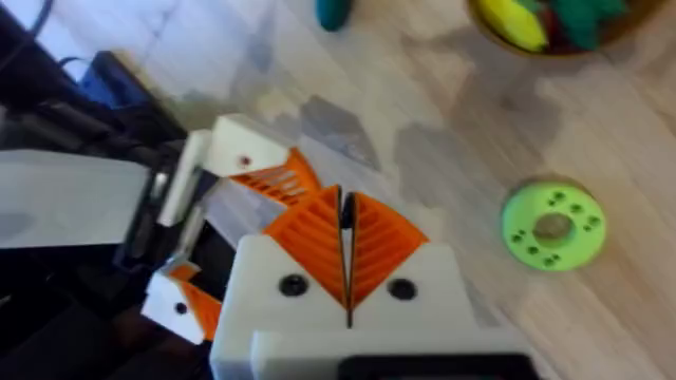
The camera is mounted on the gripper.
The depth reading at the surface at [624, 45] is 12.8 inches.
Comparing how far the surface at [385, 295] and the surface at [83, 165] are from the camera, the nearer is the surface at [385, 295].
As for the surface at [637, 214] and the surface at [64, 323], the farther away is the surface at [64, 323].
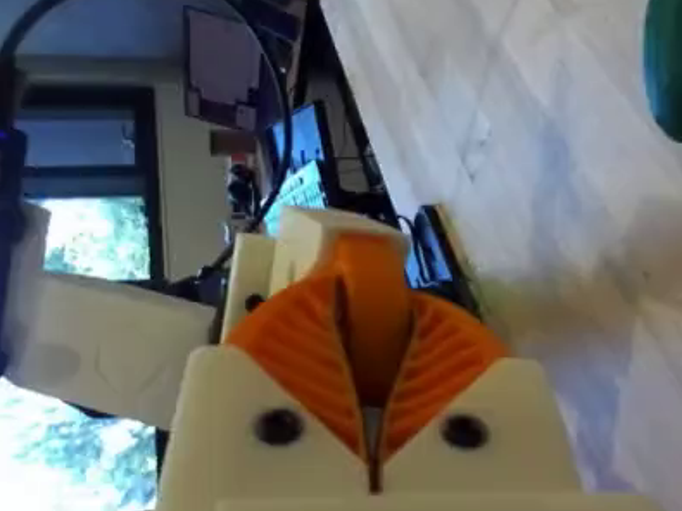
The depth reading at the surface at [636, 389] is 11.6 inches.
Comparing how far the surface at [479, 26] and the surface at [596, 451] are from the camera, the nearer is the surface at [596, 451].
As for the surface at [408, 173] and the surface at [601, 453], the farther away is the surface at [408, 173].
